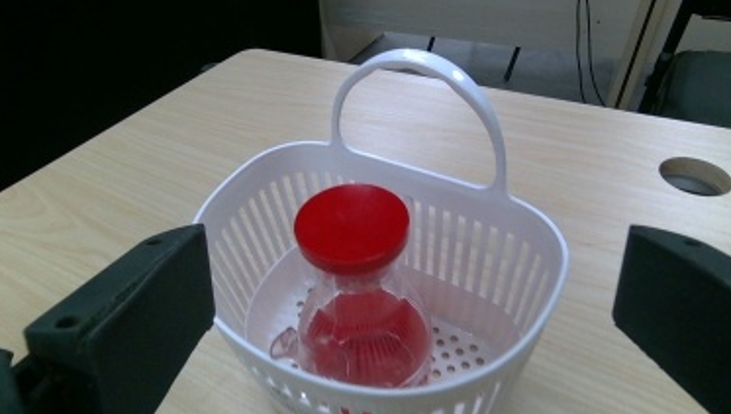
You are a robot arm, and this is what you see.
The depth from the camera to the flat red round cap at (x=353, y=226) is 6.0 inches.
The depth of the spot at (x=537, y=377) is 8.9 inches.
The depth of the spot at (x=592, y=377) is 8.8 inches.
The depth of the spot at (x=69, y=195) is 15.3 inches.
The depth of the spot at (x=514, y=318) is 8.3 inches.
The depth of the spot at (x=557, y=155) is 14.5 inches.
